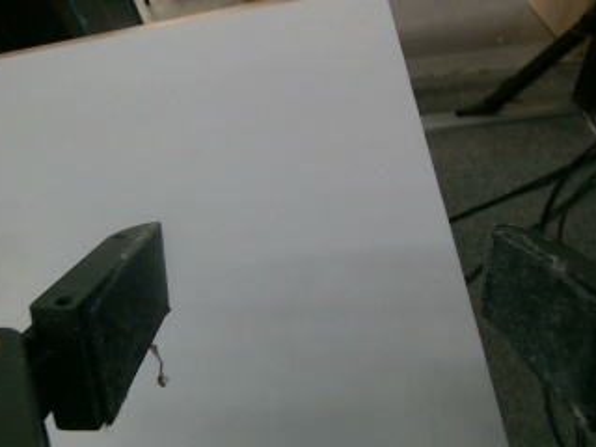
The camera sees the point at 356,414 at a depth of 11cm.
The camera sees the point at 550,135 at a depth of 101cm.
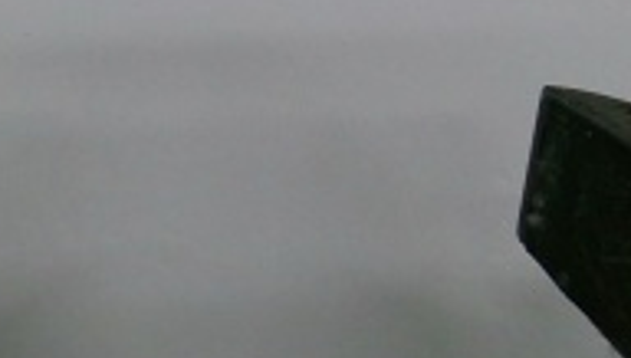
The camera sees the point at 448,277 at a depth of 15cm.
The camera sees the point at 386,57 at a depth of 18cm.
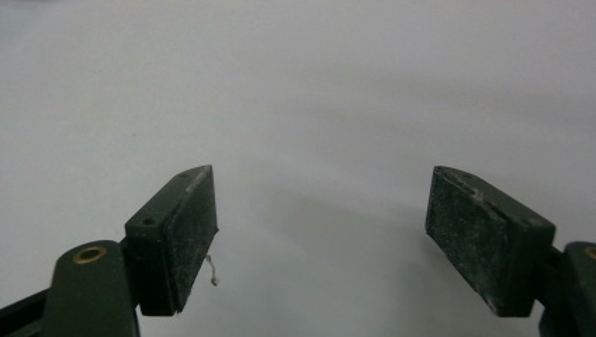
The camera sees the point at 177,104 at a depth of 16cm.
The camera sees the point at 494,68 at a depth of 13cm.
